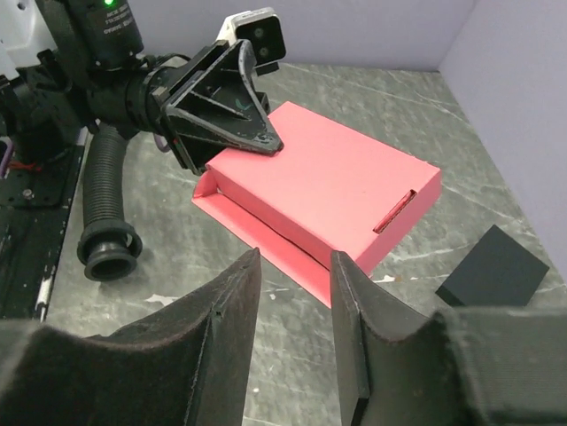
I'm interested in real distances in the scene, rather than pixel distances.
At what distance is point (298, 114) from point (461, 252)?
415mm

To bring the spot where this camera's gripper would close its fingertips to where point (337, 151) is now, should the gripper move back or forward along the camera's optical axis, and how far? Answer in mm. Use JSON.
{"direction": "forward", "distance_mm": 90}

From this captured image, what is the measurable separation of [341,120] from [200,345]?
68.6 cm

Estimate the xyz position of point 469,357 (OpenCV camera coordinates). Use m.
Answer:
(0.015, 0.012, 0.030)

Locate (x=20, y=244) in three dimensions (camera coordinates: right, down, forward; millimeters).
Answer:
(-320, 38, 490)

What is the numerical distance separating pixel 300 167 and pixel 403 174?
62 mm

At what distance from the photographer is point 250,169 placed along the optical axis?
248 millimetres

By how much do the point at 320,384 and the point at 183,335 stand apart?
0.41 meters

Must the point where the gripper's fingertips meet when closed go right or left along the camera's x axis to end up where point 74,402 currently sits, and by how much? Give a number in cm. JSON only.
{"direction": "left", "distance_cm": 2.5}

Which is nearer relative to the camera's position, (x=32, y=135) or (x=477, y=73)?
(x=32, y=135)

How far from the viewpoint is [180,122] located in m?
0.27

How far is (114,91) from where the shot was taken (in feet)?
1.09

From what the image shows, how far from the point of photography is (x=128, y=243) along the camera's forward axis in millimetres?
485

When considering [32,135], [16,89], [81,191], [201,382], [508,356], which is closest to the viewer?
[508,356]

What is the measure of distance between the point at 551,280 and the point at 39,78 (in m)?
0.70

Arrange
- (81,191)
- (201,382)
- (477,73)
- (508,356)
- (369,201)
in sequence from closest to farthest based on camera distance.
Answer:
(508,356), (201,382), (369,201), (81,191), (477,73)

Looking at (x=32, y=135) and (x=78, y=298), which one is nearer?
(x=78, y=298)

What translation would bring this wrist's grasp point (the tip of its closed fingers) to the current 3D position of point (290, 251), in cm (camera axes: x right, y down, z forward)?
(-0.1, 0.5, 7.8)

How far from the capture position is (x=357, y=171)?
22.5cm

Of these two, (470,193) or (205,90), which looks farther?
(470,193)

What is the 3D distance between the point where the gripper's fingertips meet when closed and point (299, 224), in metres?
0.06

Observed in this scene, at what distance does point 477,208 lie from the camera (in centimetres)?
62.7

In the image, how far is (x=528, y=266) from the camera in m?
0.53

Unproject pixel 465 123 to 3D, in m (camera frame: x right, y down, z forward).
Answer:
(0.374, -0.183, 0.761)

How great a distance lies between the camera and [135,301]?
18.37 inches

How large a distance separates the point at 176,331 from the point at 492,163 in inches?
29.92

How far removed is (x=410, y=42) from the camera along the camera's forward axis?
82.3 cm
